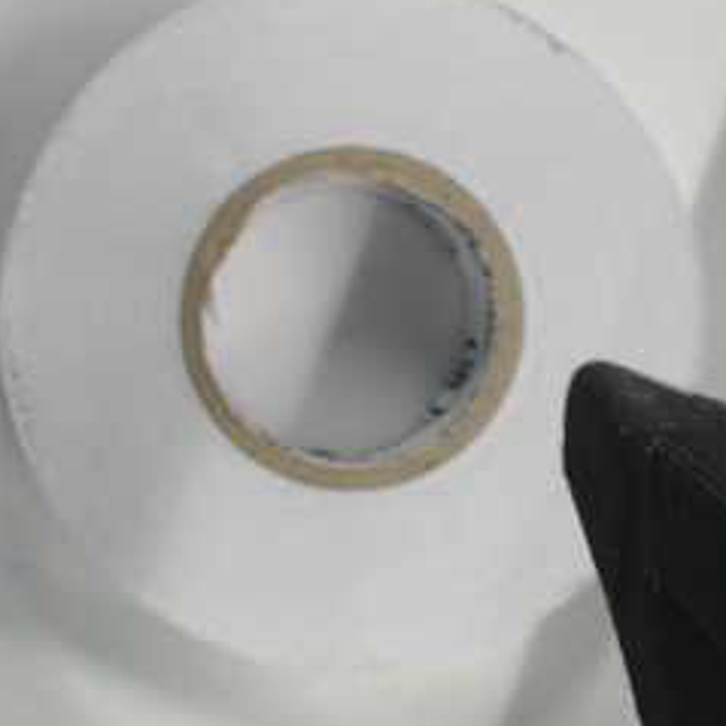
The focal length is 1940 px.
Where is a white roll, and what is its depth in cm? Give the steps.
Pixel: (369, 135)
Edges: (185, 626), (495, 6)
Size in the image = sqrt((495 - 185)**2 + (626 - 6)**2) = 693 px
Actual size ~ 7.4 cm
Depth = focal length * actual size / size in the image = 1940 * 7.4 / 693 = 20.7 cm
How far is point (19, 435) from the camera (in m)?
0.205
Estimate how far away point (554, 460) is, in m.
0.208
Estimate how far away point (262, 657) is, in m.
0.206
